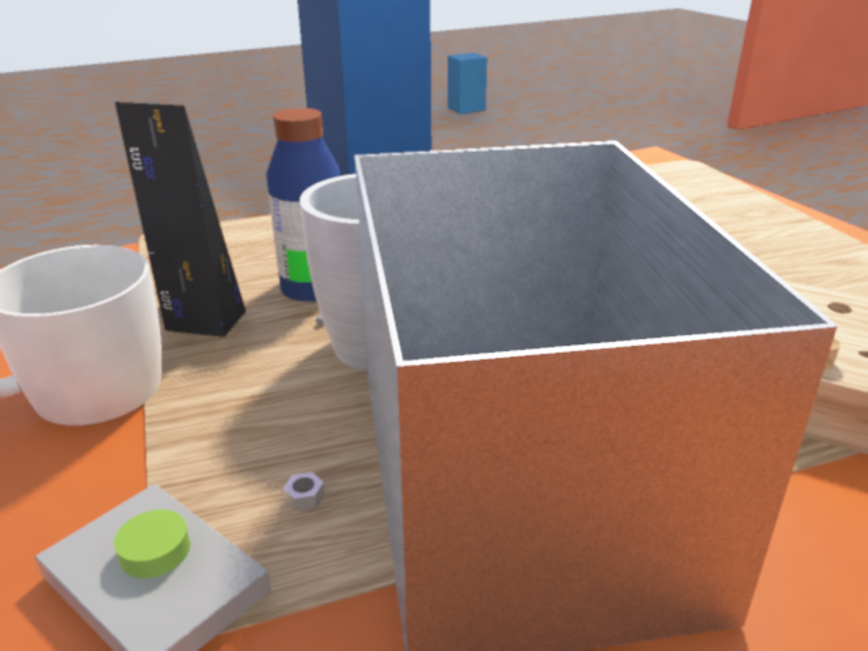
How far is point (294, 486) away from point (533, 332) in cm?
~16 centimetres.
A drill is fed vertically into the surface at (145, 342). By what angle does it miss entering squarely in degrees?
~86 degrees.
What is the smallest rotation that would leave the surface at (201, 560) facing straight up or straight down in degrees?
~0 degrees.
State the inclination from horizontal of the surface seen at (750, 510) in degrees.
~90 degrees.
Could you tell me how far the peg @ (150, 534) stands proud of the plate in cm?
~1 centimetre.
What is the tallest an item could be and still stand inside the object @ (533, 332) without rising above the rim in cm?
~13 centimetres.
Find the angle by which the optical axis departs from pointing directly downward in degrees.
~59 degrees.
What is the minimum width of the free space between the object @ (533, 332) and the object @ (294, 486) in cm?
~3 centimetres.
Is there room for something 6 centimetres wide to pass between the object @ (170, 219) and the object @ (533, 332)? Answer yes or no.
Yes.
